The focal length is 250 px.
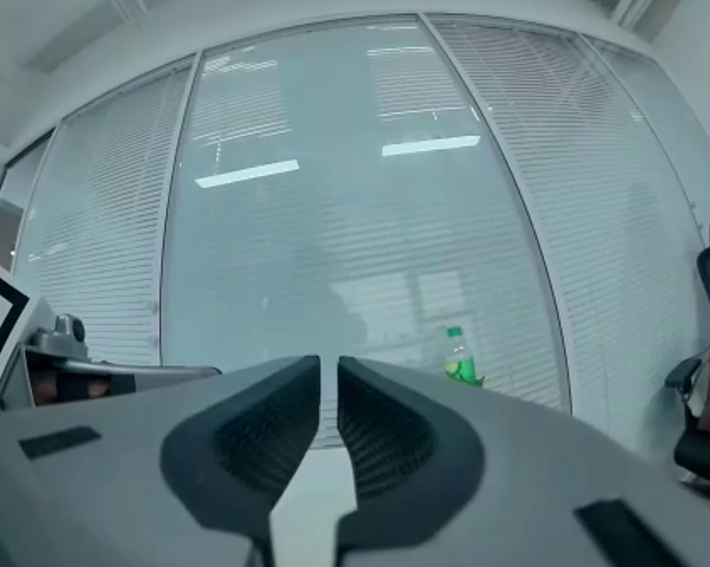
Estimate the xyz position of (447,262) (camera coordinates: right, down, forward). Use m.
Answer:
(0.234, -0.049, 0.626)

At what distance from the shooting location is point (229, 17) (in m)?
0.781

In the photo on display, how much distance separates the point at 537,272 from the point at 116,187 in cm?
142.3

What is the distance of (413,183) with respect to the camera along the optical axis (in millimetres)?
654

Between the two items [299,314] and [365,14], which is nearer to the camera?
[299,314]

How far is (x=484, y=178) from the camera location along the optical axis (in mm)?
650

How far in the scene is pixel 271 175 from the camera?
658mm

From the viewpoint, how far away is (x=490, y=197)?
0.642 meters

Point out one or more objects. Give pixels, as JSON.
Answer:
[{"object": "sheet", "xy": [308, 519]}]

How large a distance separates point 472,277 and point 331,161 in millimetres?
498

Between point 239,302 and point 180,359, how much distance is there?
227 millimetres

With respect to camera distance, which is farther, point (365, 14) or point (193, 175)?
point (365, 14)

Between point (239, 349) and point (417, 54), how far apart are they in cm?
118.5

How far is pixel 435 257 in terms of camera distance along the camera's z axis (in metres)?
0.628

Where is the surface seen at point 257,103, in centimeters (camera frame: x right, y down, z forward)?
(-33.9, -62.4, 70.1)

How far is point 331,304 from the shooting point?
615 mm

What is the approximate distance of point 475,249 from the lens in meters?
0.628

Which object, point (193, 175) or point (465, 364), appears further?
point (193, 175)
